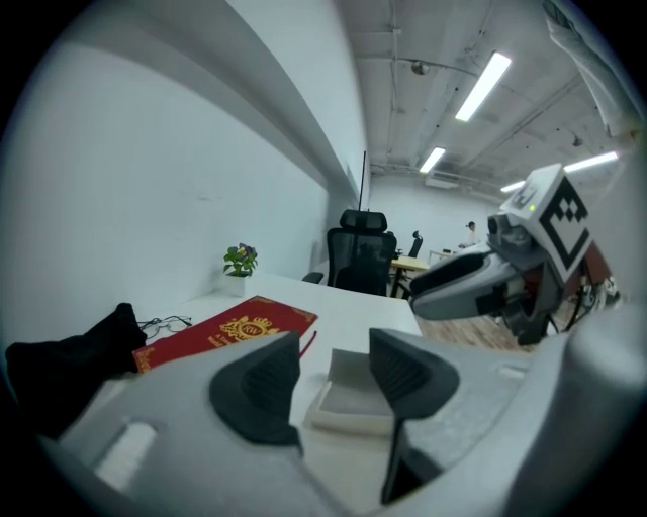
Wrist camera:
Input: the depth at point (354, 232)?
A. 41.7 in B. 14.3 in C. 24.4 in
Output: A
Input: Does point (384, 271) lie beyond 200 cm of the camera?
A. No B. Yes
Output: A
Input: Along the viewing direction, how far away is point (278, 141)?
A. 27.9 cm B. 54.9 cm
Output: B
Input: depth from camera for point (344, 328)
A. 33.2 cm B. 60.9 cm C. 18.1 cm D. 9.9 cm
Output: A
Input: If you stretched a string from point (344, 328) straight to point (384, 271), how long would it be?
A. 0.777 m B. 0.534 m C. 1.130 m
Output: A
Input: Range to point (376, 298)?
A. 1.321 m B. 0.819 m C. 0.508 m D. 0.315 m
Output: C
